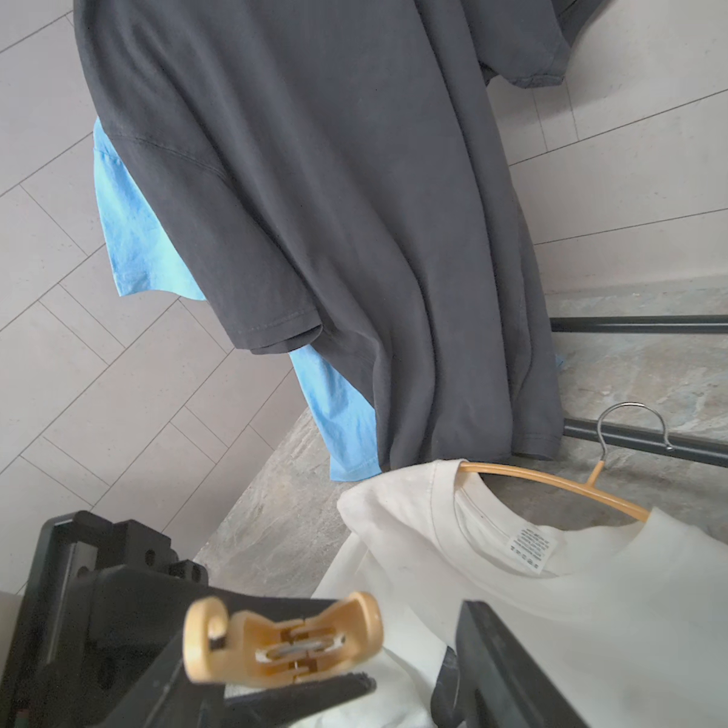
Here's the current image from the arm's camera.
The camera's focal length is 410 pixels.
How big is the sideways gap from the hand to the pale yellow clothespin located at (280, 643), and which way? Measure in mm. No need to be exact.
Answer:
13 millimetres to the left
gripper has to go right for the white t-shirt located at (659, 599)?
Answer:
Yes
